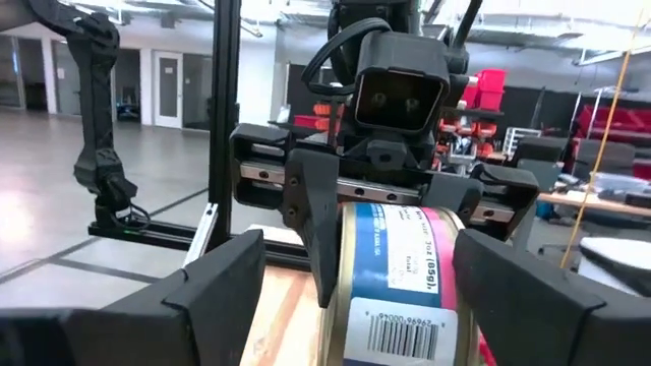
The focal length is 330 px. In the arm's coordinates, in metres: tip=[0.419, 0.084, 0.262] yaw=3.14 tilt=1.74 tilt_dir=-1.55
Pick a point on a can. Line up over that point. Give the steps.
Can: at (408, 275)
Going straight down, the gripper lands at: (354, 282)
Offset right in the picture ≈ 0.018 m
Offset up in the picture ≈ -0.001 m
Picture right, in the arm's axes = (cos(yaw), sin(yaw)) = (cos(3.14), sin(3.14)) = (-1.000, 0.002)
Picture up, in the arm's axes = (-sin(yaw), cos(yaw)) = (-0.002, -1.000)
Move = offset right × picture right + offset up × picture up = 0.018 × (-1.000, 0.002) + (-0.001) × (-0.002, -1.000) = (-0.018, 0.001) m
Goal = tip + move = (0.419, 0.084) + (-0.018, 0.001) = (0.401, 0.085) m
Distance to move = √((-0.018)² + 0.001²) = 0.018 m
Lined up to begin with (within 0.02 m)? 0.018 < 0.02, so yes
